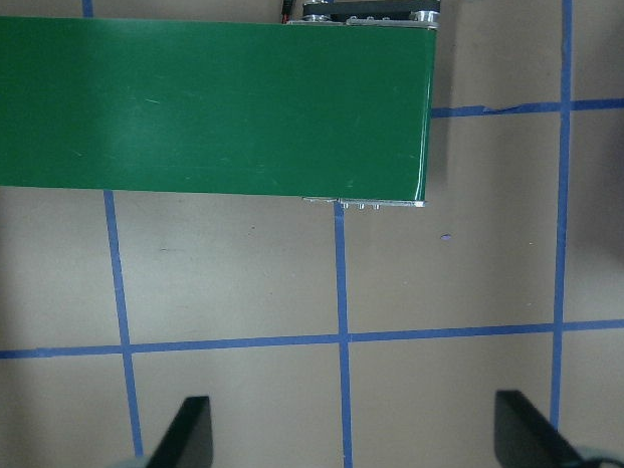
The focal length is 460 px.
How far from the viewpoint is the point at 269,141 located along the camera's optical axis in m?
0.418

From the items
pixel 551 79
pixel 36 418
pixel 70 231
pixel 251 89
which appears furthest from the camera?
pixel 36 418

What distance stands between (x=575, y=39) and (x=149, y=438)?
642 mm

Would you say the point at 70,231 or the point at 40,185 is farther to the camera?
the point at 70,231

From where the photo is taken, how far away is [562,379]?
0.530 metres

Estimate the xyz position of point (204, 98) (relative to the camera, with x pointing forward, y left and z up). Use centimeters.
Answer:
(41.4, 9.6, 12.1)

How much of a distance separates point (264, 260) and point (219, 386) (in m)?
0.158

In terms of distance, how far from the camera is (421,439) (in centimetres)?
54.6

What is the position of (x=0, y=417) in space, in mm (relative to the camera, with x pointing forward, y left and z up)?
(550, 366, -216)

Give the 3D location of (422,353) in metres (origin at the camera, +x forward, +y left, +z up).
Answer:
(0.527, -0.125, -0.135)

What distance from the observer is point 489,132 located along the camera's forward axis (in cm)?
48.3

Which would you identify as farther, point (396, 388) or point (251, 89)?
point (396, 388)

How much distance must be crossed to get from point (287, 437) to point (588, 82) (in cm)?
51.1

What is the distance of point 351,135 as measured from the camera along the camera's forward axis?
0.416m

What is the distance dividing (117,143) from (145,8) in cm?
15.3

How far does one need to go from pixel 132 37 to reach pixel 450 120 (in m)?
0.316

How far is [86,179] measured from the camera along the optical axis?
42.6cm

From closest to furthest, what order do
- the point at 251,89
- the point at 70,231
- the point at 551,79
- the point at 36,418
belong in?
the point at 251,89
the point at 551,79
the point at 70,231
the point at 36,418

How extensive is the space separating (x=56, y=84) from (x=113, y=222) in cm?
15.2

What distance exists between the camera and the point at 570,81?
0.473 m

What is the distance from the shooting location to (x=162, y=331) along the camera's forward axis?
52.8 centimetres

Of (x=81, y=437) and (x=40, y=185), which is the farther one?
(x=81, y=437)

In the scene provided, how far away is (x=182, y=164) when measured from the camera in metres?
0.422
